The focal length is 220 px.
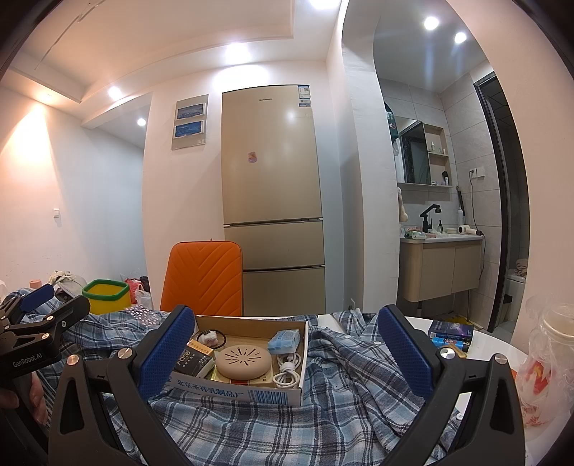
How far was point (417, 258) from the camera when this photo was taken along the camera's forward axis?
47.54 inches

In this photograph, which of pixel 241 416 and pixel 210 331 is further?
pixel 210 331

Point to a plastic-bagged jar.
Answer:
(549,362)

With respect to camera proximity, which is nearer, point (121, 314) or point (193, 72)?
point (121, 314)

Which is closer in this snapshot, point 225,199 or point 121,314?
point 121,314

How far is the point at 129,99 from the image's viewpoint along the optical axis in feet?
4.980

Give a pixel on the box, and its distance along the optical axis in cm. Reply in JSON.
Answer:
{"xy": [251, 394], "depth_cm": 22.0}

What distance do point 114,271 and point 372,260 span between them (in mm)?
3239

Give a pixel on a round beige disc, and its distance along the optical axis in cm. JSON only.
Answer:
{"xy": [244, 360], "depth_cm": 27.4}

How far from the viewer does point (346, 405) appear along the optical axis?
212mm

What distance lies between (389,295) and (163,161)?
1.997m

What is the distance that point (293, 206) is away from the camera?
1.113 m

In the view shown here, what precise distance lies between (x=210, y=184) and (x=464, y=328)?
5.612 ft

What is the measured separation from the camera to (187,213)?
5.298 ft

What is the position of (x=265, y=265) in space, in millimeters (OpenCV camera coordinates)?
(-112, 122, 1137)

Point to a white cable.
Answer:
[287,373]

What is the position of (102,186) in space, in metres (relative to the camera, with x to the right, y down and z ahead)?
(-2.542, -0.768, 2.169)

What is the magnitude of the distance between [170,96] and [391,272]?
2.331 meters

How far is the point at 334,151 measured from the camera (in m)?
1.592

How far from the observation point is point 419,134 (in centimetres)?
148.6

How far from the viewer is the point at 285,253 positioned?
1.132 metres
